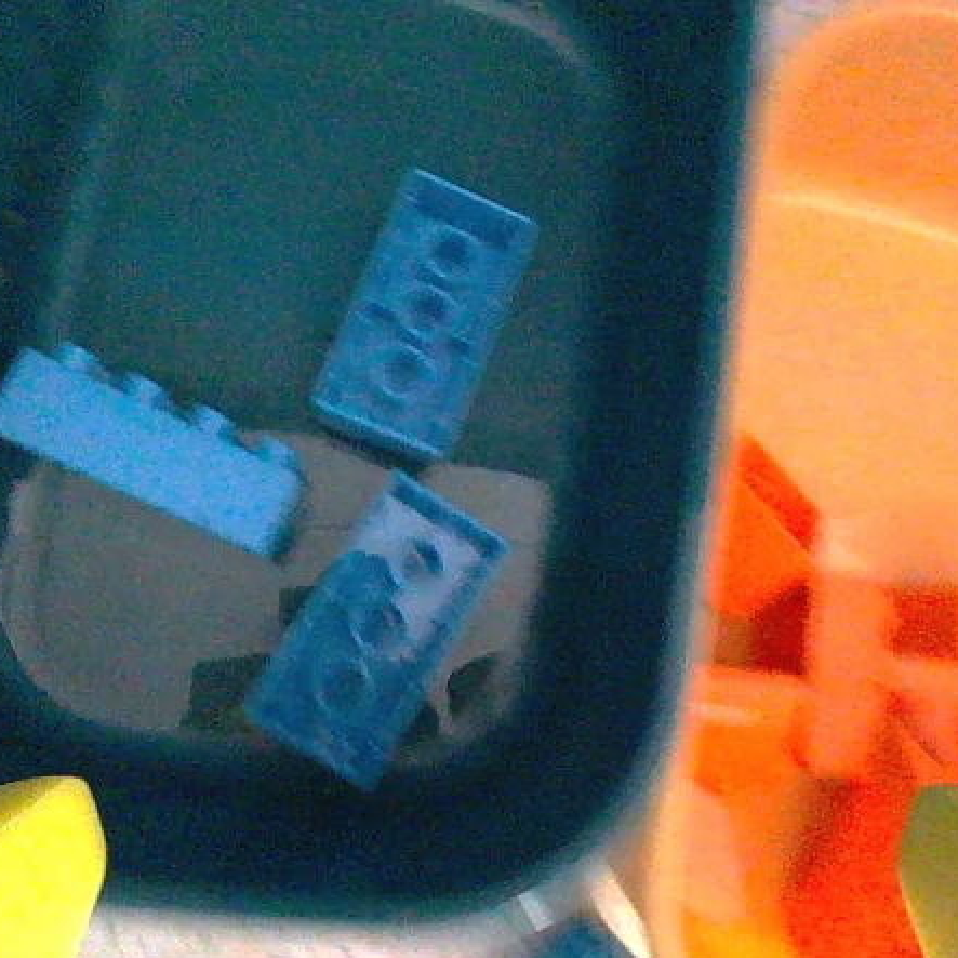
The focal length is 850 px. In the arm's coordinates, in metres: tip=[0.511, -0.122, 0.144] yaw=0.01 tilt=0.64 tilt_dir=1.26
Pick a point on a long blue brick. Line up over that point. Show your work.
Long blue brick: pixel (340, 693)
Going straight down, the gripper lands at: (400, 728)
Error right in the image ≈ -0.014 m
Error up in the image ≈ 0.008 m
Image right, in the arm's axes = (cos(yaw), sin(yaw)) = (cos(0.01), sin(0.01)) = (1.000, 0.010)
Image up, in the arm's axes = (-sin(yaw), cos(yaw)) = (-0.010, 1.000)
Move = error right × image right + error up × image up = -0.014 × (1.000, 0.010) + 0.008 × (-0.010, 1.000) = (-0.014, 0.008) m
Target = tip + move = (0.511, -0.122) + (-0.014, 0.008) = (0.497, -0.114) m
Length of the move = √((-0.014)² + 0.008²) = 0.016 m
Lined up already (within 0.02 m)? 0.016 < 0.02, so yes
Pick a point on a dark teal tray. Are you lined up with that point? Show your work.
Dark teal tray: pixel (137, 178)
Going straight down, the gripper lands at: (400, 728)
Error right in the image ≈ -0.068 m
Error up in the image ≈ 0.136 m
Image right, in the arm's axes = (cos(yaw), sin(yaw)) = (cos(0.01), sin(0.01)) = (1.000, 0.010)
Image up, in the arm's axes = (-sin(yaw), cos(yaw)) = (-0.010, 1.000)
Move = error right × image right + error up × image up = -0.068 × (1.000, 0.010) + 0.136 × (-0.010, 1.000) = (-0.069, 0.135) m
Target = tip + move = (0.511, -0.122) + (-0.069, 0.135) = (0.442, 0.013) m
Length of the move = √((-0.069)² + 0.135²) = 0.152 m
Lined up (within 0.02 m)? 0.152 ≥ 0.02, so no
